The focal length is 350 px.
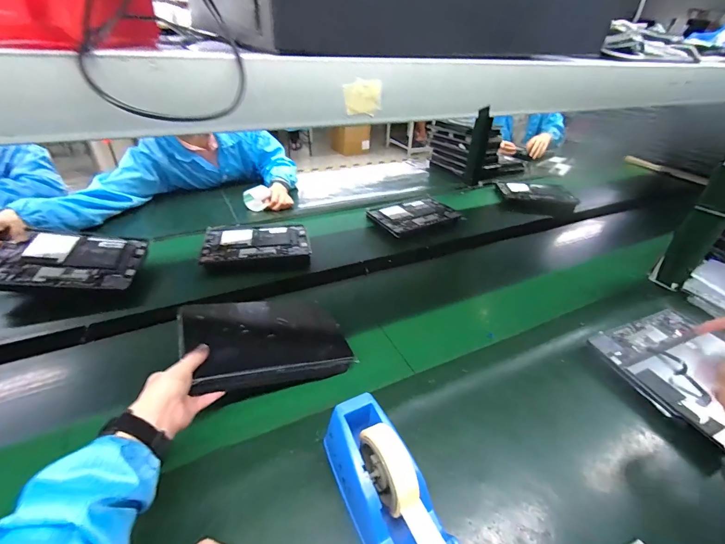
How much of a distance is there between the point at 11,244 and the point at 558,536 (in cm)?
105.9

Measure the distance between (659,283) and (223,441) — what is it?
985 millimetres

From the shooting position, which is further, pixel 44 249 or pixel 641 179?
pixel 641 179

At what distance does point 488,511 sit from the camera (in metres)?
0.435

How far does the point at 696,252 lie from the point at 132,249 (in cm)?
123.5

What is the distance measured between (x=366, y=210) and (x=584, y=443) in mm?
775

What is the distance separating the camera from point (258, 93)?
0.821ft

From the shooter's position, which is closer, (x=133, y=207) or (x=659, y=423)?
(x=659, y=423)

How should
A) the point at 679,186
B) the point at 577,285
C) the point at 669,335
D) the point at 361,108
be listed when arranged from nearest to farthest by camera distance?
the point at 361,108, the point at 669,335, the point at 577,285, the point at 679,186

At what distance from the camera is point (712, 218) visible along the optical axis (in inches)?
28.14

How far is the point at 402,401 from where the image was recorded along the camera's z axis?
540 mm

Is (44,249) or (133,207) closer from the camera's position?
(44,249)

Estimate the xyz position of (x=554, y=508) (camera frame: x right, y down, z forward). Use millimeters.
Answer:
(240, 296, 434)

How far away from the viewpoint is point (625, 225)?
1.794 meters

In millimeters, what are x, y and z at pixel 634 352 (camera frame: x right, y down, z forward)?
(489, 144, 622)

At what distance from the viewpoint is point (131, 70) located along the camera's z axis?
0.217 meters

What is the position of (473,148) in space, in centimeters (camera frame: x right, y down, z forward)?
(39.9, -44.5, 124.6)

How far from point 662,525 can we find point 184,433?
631mm

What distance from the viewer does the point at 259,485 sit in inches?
17.18

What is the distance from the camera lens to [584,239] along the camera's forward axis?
84.01 inches

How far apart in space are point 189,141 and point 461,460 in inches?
44.88

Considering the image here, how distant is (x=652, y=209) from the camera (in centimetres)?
160.8

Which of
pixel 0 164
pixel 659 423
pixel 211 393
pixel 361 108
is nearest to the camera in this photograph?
pixel 361 108
